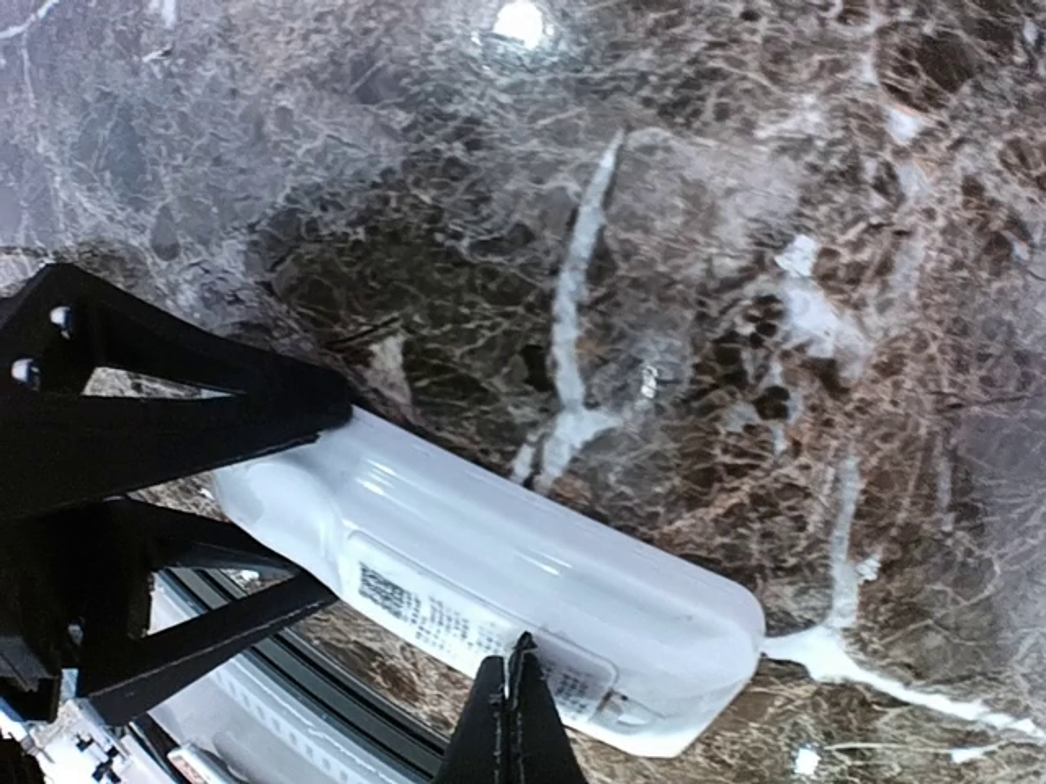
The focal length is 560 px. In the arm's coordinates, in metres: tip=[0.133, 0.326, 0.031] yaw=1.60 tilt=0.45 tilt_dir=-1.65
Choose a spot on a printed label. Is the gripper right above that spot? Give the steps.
Printed label: at (451, 624)
Spot straight below the gripper: (559, 596)
Error right in the picture ≈ -0.013 m
Error up in the picture ≈ 0.006 m (as if seen from straight overhead; perspective puts the point's pixel below the landing spot)
Picture right, in the arm's axes = (cos(yaw), sin(yaw)) = (cos(1.60), sin(1.60)) = (-0.029, 1.000)
Picture up, in the arm's axes = (-sin(yaw), cos(yaw)) = (-1.000, -0.029)
Move = error right × picture right + error up × picture up = -0.013 × (-0.029, 1.000) + 0.006 × (-1.000, -0.029) = (-0.006, -0.013) m
Target = tip + move = (0.133, 0.326) + (-0.006, -0.013) = (0.127, 0.313) m
Distance to move = √((-0.006)² + (-0.013)²) = 0.014 m
Lined up (within 0.02 m)? 0.014 < 0.02, so yes
